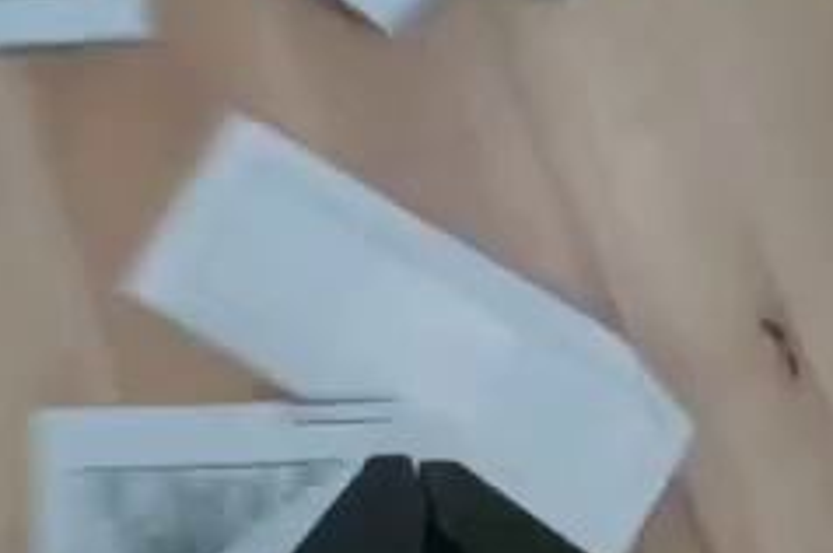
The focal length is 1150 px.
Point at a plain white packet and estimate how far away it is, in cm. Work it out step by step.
Pixel: (295, 271)
Endpoints: (178, 201), (663, 487)
Apparent size = √((663 − 178)² + (487 − 201)²) = 563 px
Real size ≈ 8.7 cm
Depth = focal length × real size ÷ apparent size = 1150 × 8.7 ÷ 563 = 17.8 cm
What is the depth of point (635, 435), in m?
0.178
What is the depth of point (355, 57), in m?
0.183
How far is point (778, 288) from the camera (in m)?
0.180
